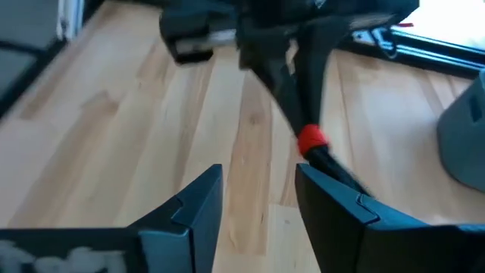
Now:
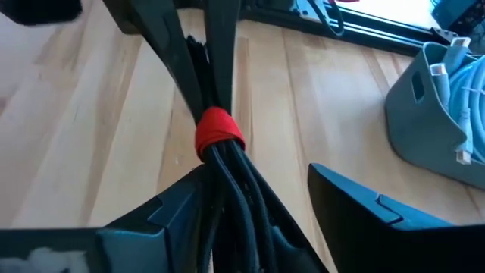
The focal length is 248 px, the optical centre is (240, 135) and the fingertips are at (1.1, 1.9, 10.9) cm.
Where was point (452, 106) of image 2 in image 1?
out of view
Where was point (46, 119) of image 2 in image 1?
[144, 120]
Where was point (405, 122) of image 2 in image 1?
[458, 143]
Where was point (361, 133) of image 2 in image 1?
[411, 151]
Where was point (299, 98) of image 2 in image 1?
[351, 114]
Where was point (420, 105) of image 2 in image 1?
[477, 128]
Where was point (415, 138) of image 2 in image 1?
[470, 159]
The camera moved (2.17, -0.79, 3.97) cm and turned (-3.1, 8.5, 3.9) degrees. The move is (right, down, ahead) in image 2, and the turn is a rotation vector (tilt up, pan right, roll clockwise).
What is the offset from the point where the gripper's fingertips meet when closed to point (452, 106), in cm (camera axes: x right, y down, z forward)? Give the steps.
Same point in image 1: out of view, so can't triangulate
Estimated depth ≈ 25.3 cm
Right of the camera ≈ 21.9 cm
Down from the camera ≈ -3.0 cm
From the fingertips = (right, down, depth) - fingertips = (21.9, -3.0, 25.3) - (1.1, 1.9, 10.9) = (20.8, -4.9, 14.4) cm
Between the fingers? no
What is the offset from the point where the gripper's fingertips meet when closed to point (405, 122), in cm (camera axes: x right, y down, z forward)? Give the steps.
Same point in image 1: (458, 143)
Lens distortion: small
Corrected for the turn = (458, 143) rotated by (3.1, -8.5, -3.9) degrees = (400, 117)
Parallax in x = 400 - 405 = -5 px, too small to triangulate
Estimated depth ≈ 27.8 cm
Right of the camera ≈ 18.7 cm
Down from the camera ≈ -1.5 cm
From the fingertips = (right, down, depth) - fingertips = (18.7, -1.5, 27.8) - (1.1, 1.9, 10.9) = (17.6, -3.4, 16.9) cm
Between the fingers? no
